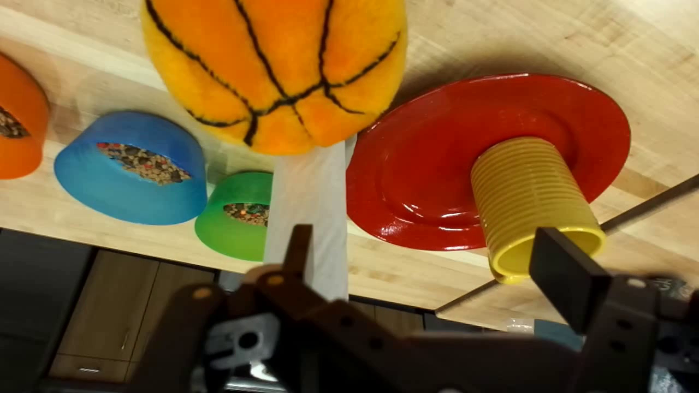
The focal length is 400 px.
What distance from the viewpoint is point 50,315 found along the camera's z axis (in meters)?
3.023

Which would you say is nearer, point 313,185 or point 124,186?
point 313,185

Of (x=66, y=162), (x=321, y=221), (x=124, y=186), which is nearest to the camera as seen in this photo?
(x=321, y=221)

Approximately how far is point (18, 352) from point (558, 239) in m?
3.889

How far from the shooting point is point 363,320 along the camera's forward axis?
91 mm

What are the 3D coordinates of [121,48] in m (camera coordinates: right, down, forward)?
(-0.165, -0.107, 0.289)

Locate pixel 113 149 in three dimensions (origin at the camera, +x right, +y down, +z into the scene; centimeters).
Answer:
(-21.8, -4.4, 36.9)

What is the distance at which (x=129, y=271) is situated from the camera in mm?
2665

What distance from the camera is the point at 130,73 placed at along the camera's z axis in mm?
307

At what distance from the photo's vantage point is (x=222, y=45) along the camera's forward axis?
0.577ft

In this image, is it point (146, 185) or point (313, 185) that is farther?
point (146, 185)

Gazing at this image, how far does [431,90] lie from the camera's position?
0.301 m

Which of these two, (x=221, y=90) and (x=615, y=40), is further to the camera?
(x=615, y=40)

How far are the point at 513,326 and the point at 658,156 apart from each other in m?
0.484

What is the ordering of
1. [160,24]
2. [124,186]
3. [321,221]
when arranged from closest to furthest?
[160,24]
[321,221]
[124,186]

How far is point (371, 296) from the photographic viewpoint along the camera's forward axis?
0.665 meters

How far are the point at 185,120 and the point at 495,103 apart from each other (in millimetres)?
260

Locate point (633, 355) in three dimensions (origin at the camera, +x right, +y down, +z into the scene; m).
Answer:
(0.057, 0.032, 0.081)

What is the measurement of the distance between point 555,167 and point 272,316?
30.4cm

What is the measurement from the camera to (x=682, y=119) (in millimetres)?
345

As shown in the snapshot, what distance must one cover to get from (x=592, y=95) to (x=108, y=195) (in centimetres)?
43.0

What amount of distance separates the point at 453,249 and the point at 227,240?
0.261m

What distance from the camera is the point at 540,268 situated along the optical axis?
0.502 ft
